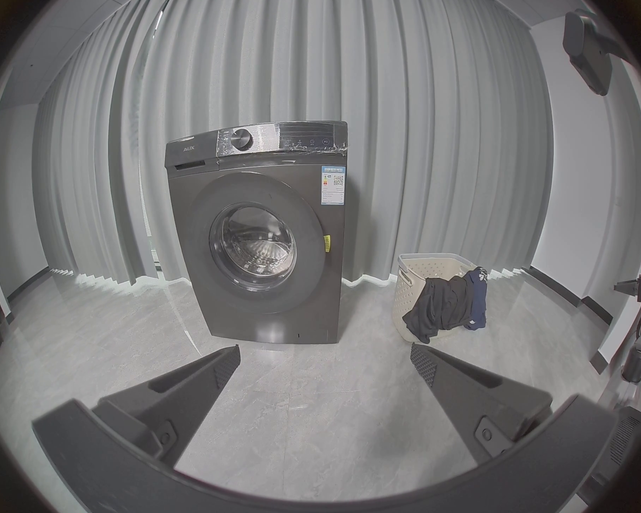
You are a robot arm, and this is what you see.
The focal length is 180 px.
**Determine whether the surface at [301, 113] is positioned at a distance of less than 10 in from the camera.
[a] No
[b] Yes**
[a] No

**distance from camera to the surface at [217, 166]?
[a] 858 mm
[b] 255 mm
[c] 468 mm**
[c] 468 mm

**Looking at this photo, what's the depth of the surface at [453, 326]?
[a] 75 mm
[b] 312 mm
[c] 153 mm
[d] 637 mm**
[d] 637 mm

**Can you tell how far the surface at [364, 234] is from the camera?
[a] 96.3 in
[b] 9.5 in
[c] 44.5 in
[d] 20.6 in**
[c] 44.5 in

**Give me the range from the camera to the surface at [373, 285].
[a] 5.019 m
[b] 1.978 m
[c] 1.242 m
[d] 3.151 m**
[c] 1.242 m

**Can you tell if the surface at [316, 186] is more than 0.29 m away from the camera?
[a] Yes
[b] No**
[a] Yes

